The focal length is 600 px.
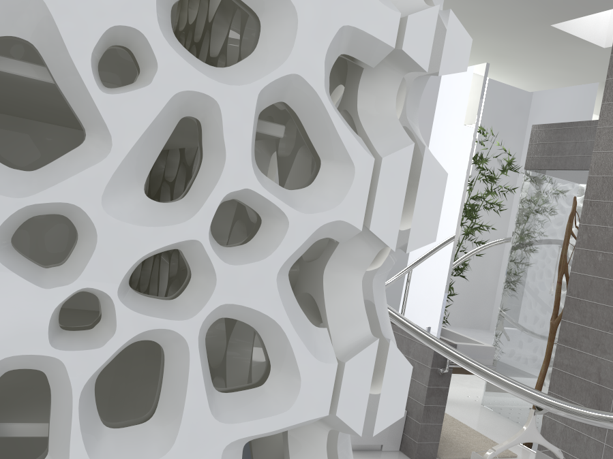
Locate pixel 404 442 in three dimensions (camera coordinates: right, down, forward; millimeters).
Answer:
(704, 1536, 4364)

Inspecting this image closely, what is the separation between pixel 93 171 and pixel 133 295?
169 mm

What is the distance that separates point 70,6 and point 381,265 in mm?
564

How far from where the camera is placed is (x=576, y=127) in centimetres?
550

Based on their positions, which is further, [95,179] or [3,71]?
[3,71]

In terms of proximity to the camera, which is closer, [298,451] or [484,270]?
[298,451]

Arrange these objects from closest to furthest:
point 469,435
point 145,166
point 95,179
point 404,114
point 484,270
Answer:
point 95,179, point 145,166, point 404,114, point 469,435, point 484,270

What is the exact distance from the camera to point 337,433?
3.51 feet

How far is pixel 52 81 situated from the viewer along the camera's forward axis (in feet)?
2.64

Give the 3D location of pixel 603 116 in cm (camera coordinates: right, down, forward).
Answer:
(161, -61, 325)

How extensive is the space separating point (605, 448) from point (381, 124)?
2738mm

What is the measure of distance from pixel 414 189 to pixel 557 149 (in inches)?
206

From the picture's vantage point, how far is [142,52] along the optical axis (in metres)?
0.73

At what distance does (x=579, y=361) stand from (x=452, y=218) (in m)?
1.43

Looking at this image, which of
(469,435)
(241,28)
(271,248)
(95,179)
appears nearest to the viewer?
(95,179)

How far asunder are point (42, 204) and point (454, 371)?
8276mm

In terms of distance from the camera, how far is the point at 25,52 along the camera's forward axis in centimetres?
149

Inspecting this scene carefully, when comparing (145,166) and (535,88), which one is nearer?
(145,166)

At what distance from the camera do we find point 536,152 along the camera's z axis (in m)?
5.88

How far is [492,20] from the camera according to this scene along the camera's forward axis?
610 cm

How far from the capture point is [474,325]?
1263 cm

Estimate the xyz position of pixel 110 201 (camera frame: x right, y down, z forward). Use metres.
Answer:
(-0.23, -0.03, 0.72)

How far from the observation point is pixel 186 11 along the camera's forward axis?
2329mm
